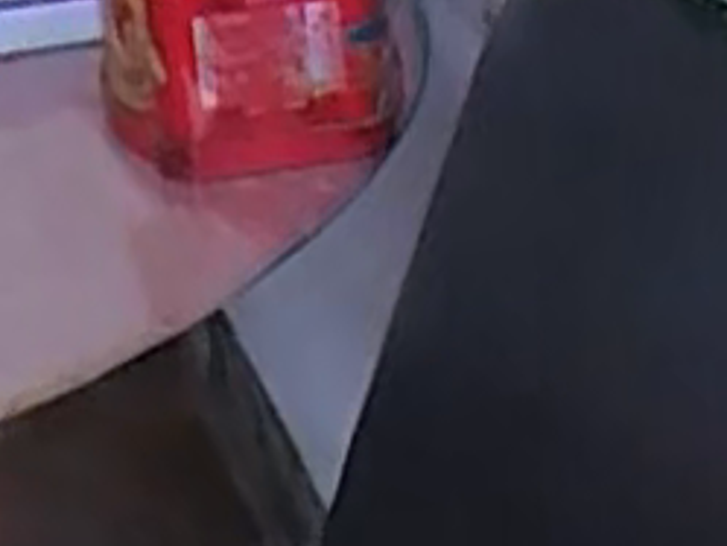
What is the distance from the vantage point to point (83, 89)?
93.5 cm

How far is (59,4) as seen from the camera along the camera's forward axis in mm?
893

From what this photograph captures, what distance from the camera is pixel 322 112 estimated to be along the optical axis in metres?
0.810

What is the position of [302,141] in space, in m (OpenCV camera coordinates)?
(-0.026, -0.056, 0.815)

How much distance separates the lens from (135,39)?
0.810 meters

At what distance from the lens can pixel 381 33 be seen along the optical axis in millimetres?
788

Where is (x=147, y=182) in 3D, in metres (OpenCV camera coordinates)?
(-0.093, -0.039, 0.826)

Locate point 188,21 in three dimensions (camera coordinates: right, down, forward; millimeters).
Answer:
(-73, -105, 799)

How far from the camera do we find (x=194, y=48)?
2.659 feet

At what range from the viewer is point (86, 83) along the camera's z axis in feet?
3.047

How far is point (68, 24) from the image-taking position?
2.961 feet

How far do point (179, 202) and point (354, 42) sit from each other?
0.336 ft

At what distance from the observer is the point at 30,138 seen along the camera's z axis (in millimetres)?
874
